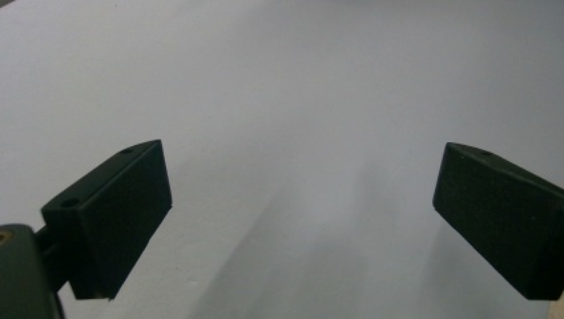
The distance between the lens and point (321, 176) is 14.6 centimeters.
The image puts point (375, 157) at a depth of 14.8 centimeters.
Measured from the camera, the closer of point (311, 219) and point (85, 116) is point (311, 219).
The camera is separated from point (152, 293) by 12.2 centimeters.
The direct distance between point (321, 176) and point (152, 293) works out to 9.3 centimeters.
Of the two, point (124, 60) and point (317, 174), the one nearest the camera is point (317, 174).
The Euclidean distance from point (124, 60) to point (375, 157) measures 20.3 centimeters.
